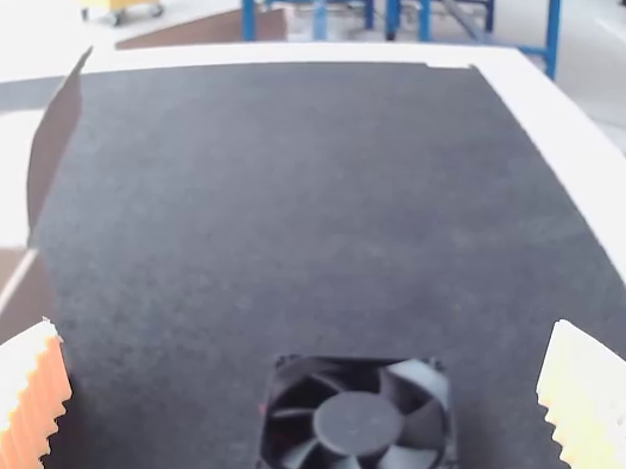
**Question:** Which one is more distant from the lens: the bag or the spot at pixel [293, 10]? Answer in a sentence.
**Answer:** I don't see any bag in this image.

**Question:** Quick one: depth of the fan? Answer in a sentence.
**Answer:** From the viewpoint of this photo, the fan is 30.5 cm away.

